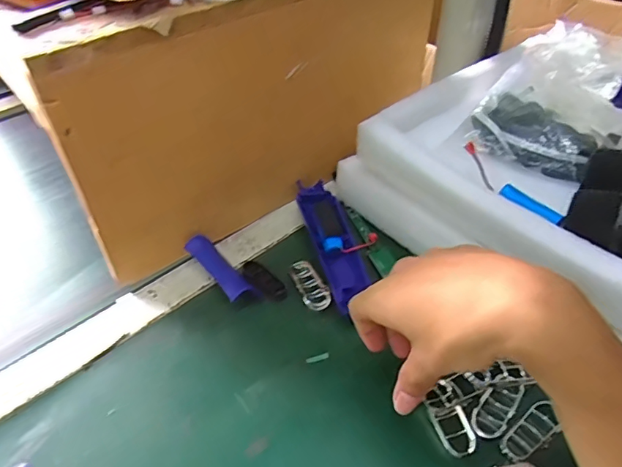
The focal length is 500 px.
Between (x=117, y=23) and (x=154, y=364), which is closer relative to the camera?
(x=117, y=23)

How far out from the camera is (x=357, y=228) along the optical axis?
19.13 inches

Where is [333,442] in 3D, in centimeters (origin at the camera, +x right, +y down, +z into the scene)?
(1.5, 13.8, 32.8)

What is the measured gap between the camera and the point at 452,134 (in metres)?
0.437

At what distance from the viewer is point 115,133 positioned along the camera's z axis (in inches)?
14.18

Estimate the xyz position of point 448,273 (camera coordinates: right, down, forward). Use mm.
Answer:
(75, 22, 268)

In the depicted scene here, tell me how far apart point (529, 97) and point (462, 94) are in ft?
0.235

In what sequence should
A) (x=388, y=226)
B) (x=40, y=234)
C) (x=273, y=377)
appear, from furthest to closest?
(x=40, y=234)
(x=388, y=226)
(x=273, y=377)

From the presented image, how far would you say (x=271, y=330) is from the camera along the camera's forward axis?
1.310ft

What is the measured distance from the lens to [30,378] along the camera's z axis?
0.370 metres

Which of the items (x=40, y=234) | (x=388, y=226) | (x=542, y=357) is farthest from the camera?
(x=40, y=234)

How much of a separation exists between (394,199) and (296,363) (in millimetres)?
171

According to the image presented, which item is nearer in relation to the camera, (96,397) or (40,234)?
(96,397)

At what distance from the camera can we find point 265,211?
0.499 metres

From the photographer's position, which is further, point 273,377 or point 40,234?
point 40,234

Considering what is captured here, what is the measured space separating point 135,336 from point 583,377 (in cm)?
31.6

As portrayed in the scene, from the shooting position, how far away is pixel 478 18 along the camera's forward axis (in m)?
0.550

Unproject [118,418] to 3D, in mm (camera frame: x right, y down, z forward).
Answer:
(-134, 129, 345)

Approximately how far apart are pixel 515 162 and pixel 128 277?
1.117 ft

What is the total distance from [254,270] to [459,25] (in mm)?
359

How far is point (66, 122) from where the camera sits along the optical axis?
1.081 feet

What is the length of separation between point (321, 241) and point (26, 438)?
0.880 ft

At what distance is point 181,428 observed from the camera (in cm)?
34.0
